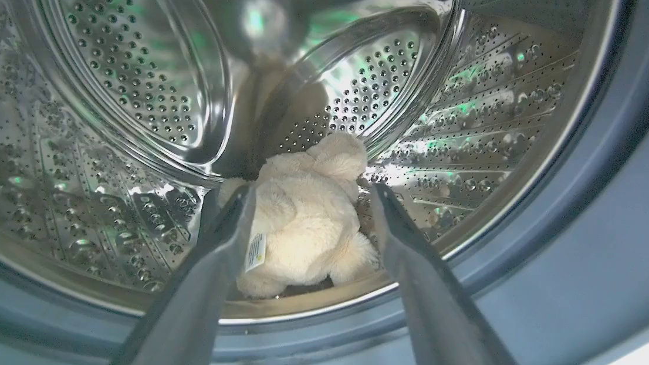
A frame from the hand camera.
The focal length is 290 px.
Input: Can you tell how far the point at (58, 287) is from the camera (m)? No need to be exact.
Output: 0.14 m from the camera.
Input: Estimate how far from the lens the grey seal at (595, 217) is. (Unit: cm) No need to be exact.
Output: Approximately 14 cm.
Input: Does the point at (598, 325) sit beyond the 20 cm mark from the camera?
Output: no
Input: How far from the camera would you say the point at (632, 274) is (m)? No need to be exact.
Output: It's 0.12 m away.
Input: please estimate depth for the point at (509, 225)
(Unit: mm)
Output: It's 182 mm away.
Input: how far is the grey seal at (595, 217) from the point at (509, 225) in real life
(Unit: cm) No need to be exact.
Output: I'd say 5 cm.
